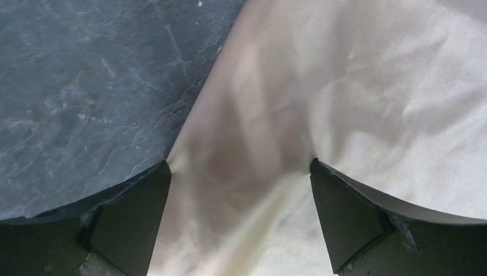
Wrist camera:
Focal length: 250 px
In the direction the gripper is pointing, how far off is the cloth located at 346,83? 4.0 centimeters
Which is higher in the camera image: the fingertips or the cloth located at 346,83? the cloth located at 346,83
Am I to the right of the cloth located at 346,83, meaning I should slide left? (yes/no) no
